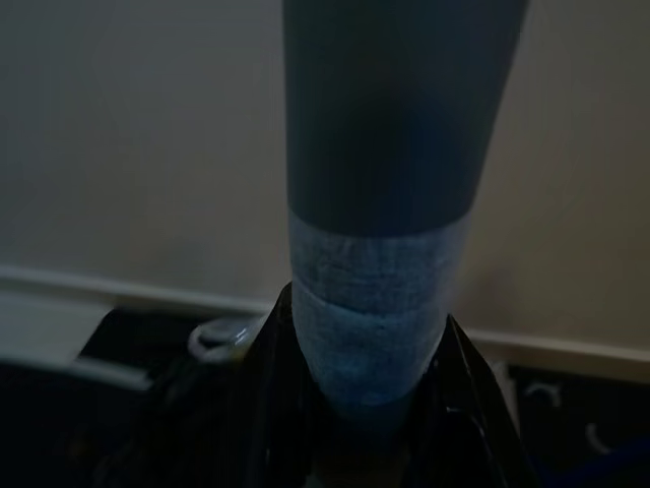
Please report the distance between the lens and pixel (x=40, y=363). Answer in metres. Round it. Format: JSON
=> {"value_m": 0.86}
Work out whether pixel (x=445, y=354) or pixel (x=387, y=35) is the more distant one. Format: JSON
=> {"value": "pixel (x=445, y=354)"}
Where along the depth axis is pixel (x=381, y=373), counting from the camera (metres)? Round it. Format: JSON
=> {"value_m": 0.06}
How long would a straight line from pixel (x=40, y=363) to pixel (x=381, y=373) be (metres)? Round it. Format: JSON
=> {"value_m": 1.03}
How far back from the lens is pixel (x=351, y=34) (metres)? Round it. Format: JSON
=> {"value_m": 0.05}
